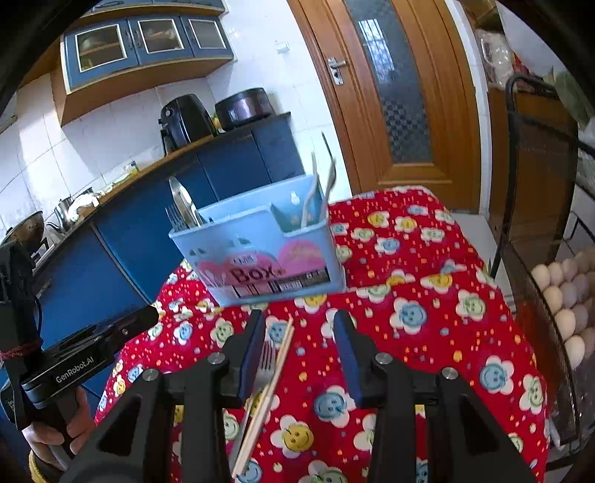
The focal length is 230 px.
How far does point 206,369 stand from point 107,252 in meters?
0.675

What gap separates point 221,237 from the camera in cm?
23.6

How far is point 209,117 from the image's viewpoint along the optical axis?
941mm

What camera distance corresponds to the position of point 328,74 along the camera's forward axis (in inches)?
38.50

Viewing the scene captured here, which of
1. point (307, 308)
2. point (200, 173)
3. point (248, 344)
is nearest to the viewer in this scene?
point (248, 344)

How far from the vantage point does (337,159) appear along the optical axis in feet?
4.434

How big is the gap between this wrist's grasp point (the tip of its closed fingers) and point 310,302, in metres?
0.139

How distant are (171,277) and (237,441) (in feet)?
1.348

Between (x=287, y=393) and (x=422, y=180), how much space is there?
1.401 m

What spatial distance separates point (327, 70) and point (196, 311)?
1353mm

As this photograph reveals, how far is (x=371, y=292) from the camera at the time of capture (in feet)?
0.800

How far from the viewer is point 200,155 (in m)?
0.756

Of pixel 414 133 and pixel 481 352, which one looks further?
pixel 414 133

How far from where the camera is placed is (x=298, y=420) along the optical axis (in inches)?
6.56

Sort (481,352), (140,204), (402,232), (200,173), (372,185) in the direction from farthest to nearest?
(372,185) → (200,173) → (140,204) → (402,232) → (481,352)

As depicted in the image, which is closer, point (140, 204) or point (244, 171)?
point (140, 204)

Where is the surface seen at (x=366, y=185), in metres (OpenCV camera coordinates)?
(0.443, -0.472, 1.378)

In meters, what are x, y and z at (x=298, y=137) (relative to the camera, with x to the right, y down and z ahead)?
(0.001, -0.786, 1.342)

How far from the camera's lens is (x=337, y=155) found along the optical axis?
1.332 metres

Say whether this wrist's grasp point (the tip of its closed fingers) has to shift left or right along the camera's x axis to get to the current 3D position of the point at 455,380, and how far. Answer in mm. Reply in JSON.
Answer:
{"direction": "right", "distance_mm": 56}

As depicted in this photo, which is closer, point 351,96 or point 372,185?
point 351,96

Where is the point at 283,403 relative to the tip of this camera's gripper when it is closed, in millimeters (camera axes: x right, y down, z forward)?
(-15, 101, 55)

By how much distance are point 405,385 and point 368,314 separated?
17.2 centimetres

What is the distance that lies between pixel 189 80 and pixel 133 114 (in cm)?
53.2

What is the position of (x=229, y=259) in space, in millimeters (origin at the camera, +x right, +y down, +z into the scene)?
(-78, 1, 250)

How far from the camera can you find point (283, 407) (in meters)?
0.181

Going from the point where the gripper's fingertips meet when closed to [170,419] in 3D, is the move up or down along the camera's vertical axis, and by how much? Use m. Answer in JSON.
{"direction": "down", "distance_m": 0.022}
